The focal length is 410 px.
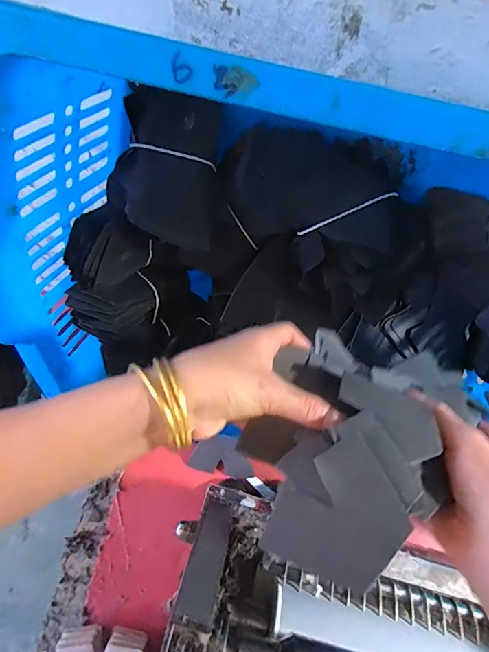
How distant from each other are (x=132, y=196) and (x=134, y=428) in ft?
0.751

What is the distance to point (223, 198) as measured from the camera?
1.286ft

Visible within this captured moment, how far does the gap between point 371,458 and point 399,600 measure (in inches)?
7.42

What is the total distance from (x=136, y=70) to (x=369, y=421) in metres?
0.240

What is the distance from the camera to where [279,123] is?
36.9 centimetres

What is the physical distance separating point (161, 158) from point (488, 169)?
12.10 inches

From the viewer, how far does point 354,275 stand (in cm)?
37.0

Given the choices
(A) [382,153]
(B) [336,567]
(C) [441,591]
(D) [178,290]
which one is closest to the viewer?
(B) [336,567]

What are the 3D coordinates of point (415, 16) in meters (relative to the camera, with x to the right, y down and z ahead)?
(0.121, -0.218, 0.287)

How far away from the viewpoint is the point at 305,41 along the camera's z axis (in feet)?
1.055

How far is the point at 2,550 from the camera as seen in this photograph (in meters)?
1.102

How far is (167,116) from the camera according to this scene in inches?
14.12

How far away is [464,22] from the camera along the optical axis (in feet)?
0.931

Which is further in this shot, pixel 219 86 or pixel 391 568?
pixel 391 568

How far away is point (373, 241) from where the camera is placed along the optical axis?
1.236 feet

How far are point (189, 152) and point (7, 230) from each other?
0.168 meters

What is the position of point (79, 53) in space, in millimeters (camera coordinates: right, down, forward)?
(-90, -148, 221)

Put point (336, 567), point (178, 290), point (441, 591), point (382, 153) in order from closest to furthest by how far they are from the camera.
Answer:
point (336, 567) → point (441, 591) → point (382, 153) → point (178, 290)

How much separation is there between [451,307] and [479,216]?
95 millimetres

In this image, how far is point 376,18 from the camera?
0.967 ft

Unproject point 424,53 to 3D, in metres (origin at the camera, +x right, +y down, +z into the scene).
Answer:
(0.137, -0.207, 0.309)

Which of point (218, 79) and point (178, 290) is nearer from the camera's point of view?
point (218, 79)
